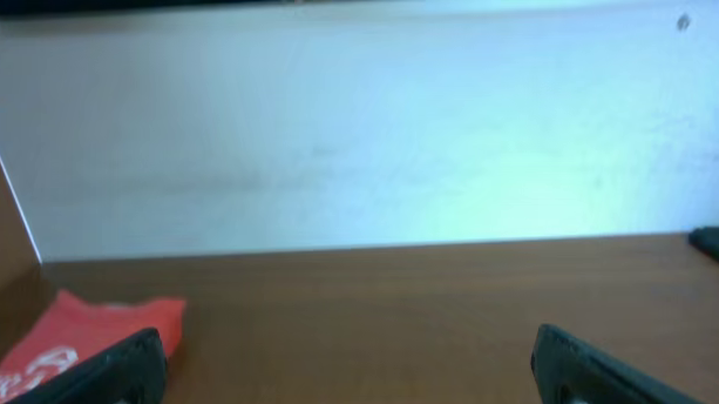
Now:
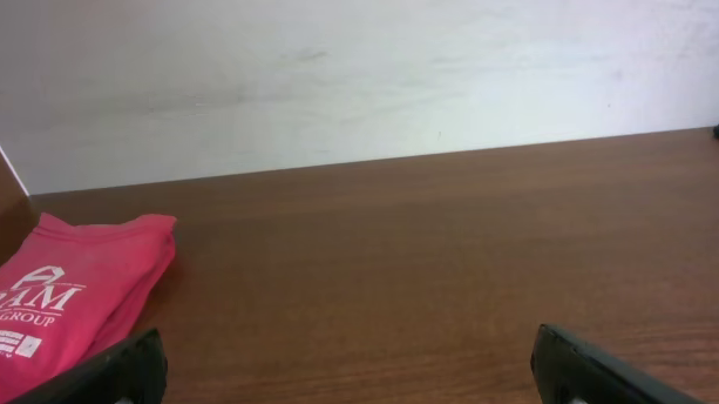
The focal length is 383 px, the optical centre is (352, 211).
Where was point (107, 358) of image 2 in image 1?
on the gripper
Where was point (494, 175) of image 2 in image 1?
[484, 271]
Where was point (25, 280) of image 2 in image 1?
[40, 363]
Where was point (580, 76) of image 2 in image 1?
[562, 183]
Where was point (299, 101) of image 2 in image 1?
[306, 191]
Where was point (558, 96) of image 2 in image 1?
[544, 199]
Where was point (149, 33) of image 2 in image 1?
[177, 126]
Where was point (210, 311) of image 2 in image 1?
[211, 401]
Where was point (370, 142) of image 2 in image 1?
[369, 231]
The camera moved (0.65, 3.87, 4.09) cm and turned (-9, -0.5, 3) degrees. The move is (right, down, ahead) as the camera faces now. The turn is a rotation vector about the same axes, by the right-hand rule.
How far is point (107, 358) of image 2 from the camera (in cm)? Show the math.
Same point in image 1: it moves with the camera, so can't triangulate
Estimated depth ≈ 7.5 cm
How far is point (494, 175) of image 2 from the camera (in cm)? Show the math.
Same point in image 1: (484, 271)
Lens distortion: small
With the camera's turn undone = (484, 271) rotated by (9, 0.5, -3) degrees = (488, 203)
Disparity in y = 203 - 175 = 28 px
Pixels from centre = 203 - 211 = -8 px
Depth = (focal length * move down - pixels from centre * move ahead) / disparity = (383 * 3.87 - (-8) * 4.09) / 28 = (1482.21 - (-32.72)) / 28 = 1514.93 / 28 = 54.1 cm
